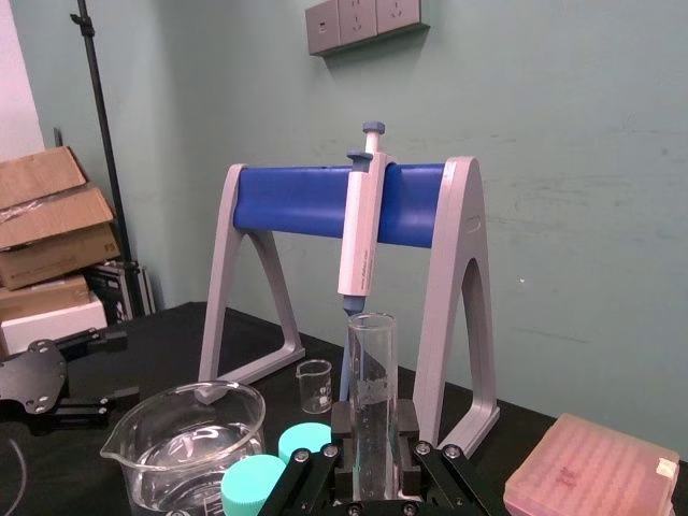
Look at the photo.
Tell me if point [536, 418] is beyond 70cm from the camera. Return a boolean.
False
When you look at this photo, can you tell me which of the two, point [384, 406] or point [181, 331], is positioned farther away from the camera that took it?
Point [181, 331].
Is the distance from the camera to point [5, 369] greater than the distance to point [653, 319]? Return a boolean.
False
